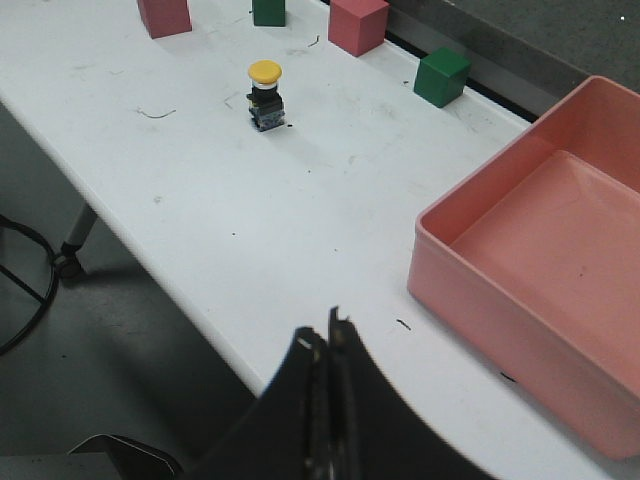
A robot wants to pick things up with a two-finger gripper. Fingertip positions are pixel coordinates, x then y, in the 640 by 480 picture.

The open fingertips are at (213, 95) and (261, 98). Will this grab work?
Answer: No

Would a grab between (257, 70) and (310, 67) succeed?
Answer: No

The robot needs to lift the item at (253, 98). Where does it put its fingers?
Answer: [[240, 92], [291, 92]]

